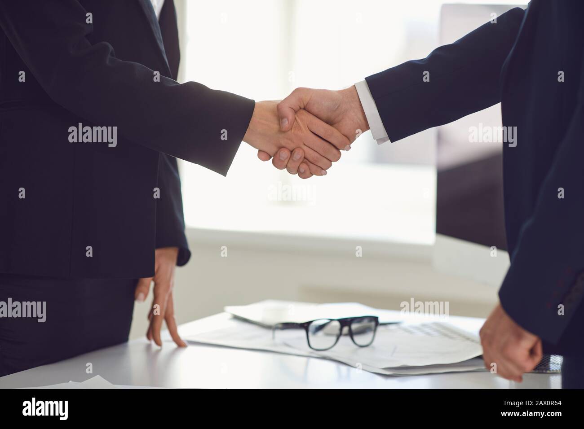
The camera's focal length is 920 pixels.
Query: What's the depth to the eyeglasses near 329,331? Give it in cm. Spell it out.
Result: One hundred fifty centimetres.
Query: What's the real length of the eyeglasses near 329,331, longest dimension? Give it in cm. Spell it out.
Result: Seventeen centimetres.
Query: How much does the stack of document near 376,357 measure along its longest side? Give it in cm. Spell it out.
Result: Forty-six centimetres.
